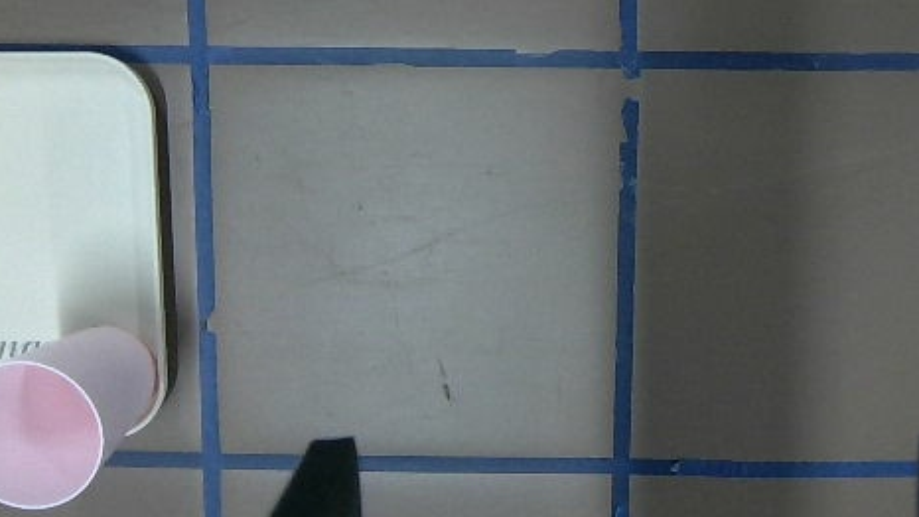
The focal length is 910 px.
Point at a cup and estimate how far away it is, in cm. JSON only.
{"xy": [38, 419], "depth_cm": 48.0}
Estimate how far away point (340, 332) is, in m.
0.53
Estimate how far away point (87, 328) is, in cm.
52.6
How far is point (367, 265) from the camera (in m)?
0.53
